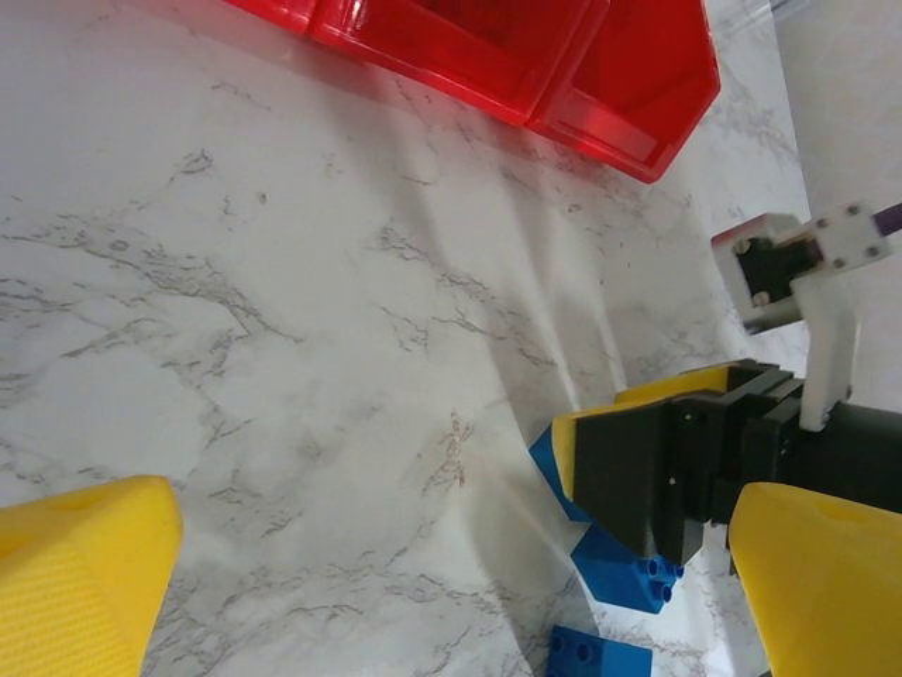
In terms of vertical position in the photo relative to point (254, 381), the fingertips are further down.
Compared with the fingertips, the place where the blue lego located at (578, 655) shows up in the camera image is lower.
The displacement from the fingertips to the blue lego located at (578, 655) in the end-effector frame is 0.057 metres right, 0.180 metres down and 0.080 metres forward.
